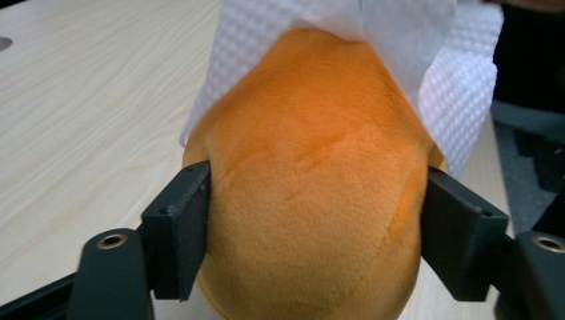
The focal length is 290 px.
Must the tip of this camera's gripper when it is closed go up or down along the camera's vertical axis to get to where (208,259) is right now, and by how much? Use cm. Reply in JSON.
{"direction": "down", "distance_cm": 2.5}

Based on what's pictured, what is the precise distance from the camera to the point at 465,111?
0.102 m

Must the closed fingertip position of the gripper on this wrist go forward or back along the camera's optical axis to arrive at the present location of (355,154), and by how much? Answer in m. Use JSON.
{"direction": "back", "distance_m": 0.038}

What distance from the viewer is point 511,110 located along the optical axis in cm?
116.5

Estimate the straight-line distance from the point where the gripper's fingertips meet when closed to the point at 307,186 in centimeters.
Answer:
4.0

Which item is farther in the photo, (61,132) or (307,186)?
(61,132)

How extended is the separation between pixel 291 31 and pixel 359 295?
71 mm

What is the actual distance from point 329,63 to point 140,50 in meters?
0.308

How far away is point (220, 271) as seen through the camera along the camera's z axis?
0.076 metres

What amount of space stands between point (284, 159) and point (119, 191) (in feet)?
0.525

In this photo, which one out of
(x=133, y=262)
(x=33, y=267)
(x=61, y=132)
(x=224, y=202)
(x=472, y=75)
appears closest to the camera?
(x=133, y=262)

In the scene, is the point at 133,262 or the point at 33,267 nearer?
the point at 133,262

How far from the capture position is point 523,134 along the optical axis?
48.88 inches

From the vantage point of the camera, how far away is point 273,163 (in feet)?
0.246

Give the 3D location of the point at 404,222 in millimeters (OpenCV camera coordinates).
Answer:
(31, 16, 73)

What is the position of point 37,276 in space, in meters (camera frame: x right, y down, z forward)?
(-0.129, 0.062, 0.152)

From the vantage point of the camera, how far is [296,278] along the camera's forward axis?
6.8 centimetres

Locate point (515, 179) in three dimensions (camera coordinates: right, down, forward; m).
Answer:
(0.868, 0.071, 1.070)

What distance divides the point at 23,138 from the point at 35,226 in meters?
0.091

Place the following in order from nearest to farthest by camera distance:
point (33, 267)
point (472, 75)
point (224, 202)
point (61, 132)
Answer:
1. point (224, 202)
2. point (472, 75)
3. point (33, 267)
4. point (61, 132)

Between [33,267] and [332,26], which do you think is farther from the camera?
[33,267]

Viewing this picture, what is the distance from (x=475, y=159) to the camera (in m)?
0.220

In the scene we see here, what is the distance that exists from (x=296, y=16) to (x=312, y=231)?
5.7 centimetres

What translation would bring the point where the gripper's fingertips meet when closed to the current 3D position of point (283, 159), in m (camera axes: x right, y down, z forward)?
(-0.010, -0.002, -0.037)

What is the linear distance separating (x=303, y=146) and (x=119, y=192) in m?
0.162

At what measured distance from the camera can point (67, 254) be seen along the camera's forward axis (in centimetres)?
16.0

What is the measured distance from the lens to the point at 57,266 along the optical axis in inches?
6.13
